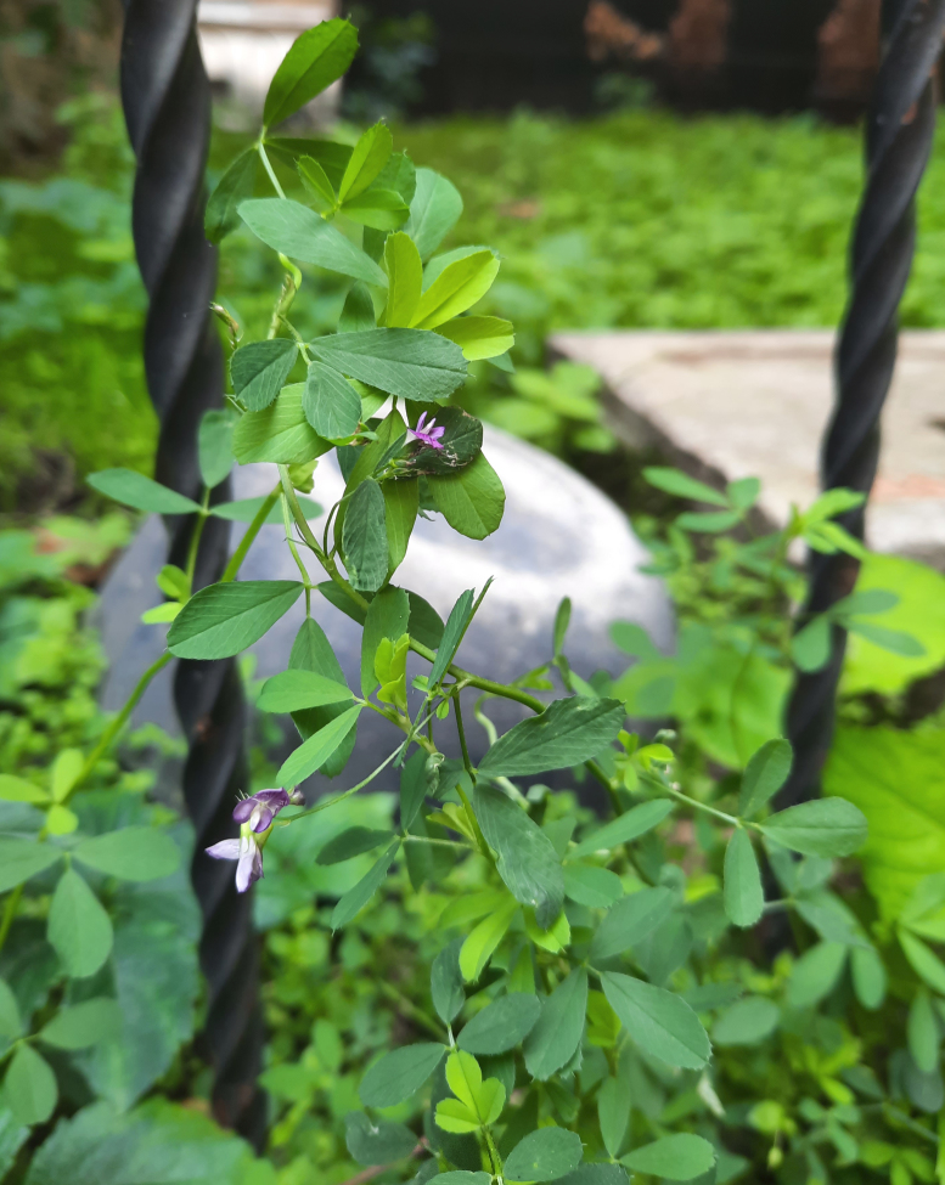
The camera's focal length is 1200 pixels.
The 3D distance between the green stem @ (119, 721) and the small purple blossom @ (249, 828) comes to 5.9 cm.
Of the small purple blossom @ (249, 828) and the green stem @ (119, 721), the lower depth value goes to the small purple blossom.
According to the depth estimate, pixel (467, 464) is 18.2 cm from the camera.
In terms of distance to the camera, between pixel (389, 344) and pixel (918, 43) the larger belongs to pixel (918, 43).
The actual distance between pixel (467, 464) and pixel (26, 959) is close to 16.8 cm.
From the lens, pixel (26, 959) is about 27.1 cm away.
